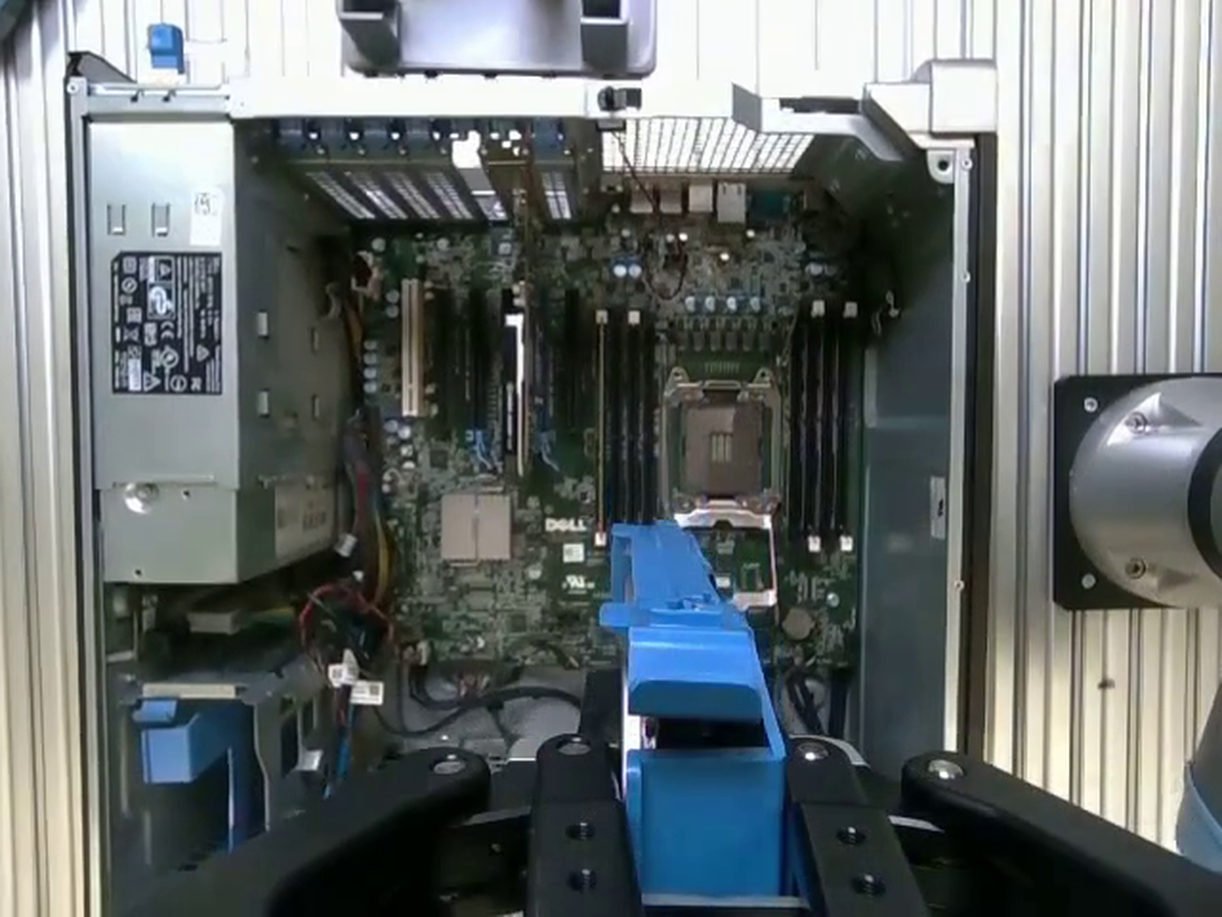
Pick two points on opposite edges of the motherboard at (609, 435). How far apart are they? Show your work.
Physical size ≈ 31.3 cm
Opposite edges: (380, 439), (859, 431)
Size in the image = √((859 - 380)² + (439 - 431)²) = 479 px
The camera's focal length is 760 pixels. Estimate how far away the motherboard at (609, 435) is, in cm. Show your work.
Distance = focal length × physical size / size in the image = 760 × 31.3 / 479 = 49.7 cm
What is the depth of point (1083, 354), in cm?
52.4
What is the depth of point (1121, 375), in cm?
51.5
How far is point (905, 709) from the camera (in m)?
0.41
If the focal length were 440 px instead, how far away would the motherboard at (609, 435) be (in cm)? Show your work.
Distance = focal length × physical size / size in the image = 440 × 31.3 / 479 = 28.8 cm
